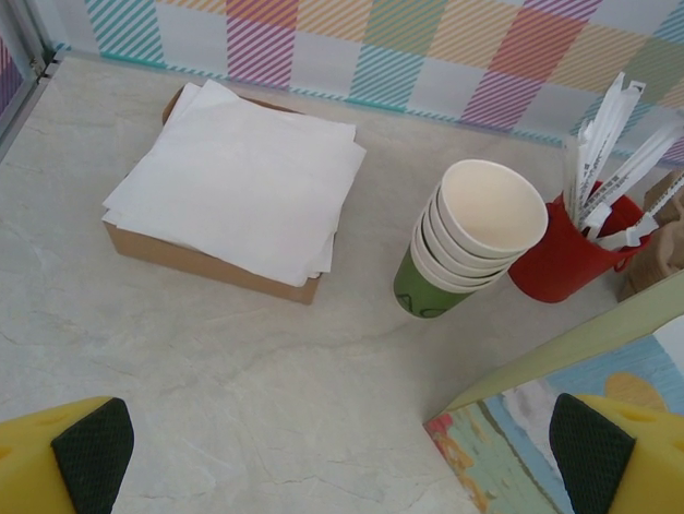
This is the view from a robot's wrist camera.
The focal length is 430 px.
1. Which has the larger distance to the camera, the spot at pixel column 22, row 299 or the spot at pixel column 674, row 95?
spot at pixel column 674, row 95
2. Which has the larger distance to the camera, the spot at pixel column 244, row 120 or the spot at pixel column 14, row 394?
spot at pixel column 244, row 120
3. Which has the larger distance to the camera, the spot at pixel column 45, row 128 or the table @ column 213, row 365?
spot at pixel column 45, row 128
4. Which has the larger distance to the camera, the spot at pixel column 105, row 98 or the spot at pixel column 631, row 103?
spot at pixel column 105, row 98
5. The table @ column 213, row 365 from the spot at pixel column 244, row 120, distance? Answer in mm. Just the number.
263
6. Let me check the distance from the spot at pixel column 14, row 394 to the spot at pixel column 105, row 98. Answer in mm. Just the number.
361
